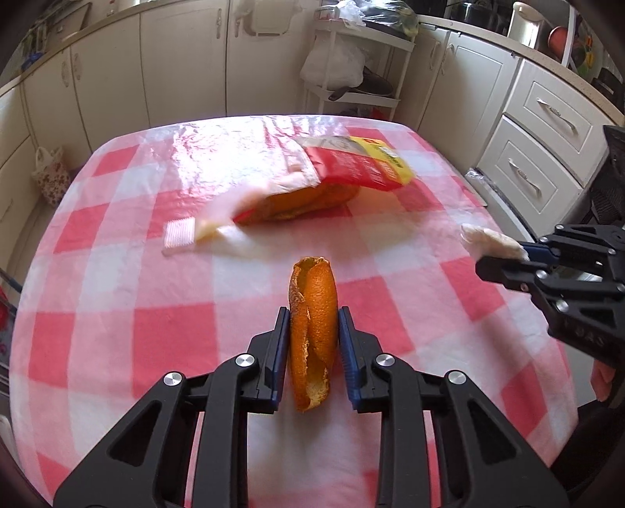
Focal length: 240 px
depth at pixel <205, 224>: 158 millimeters
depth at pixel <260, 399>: 64 millimeters
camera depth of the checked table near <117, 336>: 102 millimeters
